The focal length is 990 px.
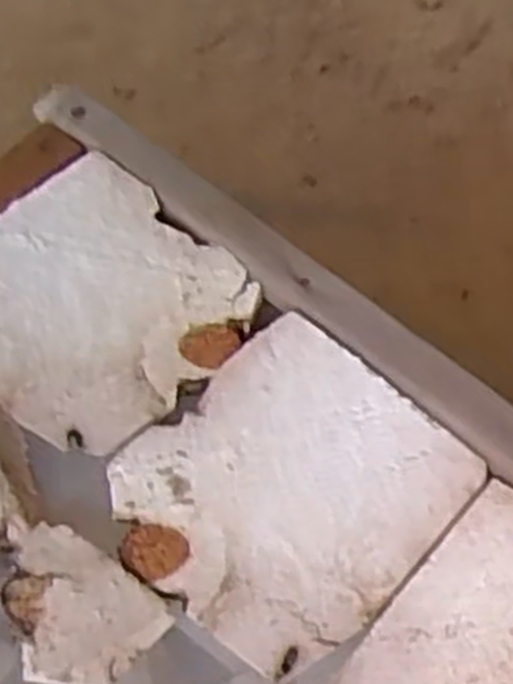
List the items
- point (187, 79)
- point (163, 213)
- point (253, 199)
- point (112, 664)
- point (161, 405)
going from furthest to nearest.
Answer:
point (187, 79), point (253, 199), point (163, 213), point (161, 405), point (112, 664)

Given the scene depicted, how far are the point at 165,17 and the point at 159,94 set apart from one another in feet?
0.376

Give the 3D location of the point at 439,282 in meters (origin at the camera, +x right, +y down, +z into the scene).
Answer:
(0.190, -0.062, 1.025)

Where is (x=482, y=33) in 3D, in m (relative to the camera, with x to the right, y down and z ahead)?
(0.273, -0.370, 1.221)

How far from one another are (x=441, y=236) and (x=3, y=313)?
2.441 feet

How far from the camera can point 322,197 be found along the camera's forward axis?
1.086 m

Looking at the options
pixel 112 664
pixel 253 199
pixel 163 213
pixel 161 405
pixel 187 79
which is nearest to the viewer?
pixel 112 664

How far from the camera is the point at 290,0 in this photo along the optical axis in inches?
49.32

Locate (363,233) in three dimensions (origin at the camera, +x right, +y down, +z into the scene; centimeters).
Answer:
(11.5, -11.4, 106.4)

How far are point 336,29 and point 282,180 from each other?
0.847 feet

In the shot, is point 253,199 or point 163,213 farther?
point 253,199

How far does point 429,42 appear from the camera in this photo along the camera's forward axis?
1.218m

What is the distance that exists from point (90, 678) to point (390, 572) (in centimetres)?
11.0

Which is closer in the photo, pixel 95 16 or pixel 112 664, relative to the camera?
pixel 112 664

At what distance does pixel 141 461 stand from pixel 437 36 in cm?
98.8

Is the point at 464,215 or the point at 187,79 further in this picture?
the point at 187,79

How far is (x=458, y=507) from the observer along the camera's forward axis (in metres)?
0.347

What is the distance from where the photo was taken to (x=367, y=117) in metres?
1.165

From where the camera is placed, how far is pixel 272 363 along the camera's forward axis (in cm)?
37.7

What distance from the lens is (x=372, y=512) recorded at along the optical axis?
0.349 metres

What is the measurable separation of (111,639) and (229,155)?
797 millimetres

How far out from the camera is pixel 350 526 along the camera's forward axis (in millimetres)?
348

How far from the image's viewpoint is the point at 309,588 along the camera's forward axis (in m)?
0.340
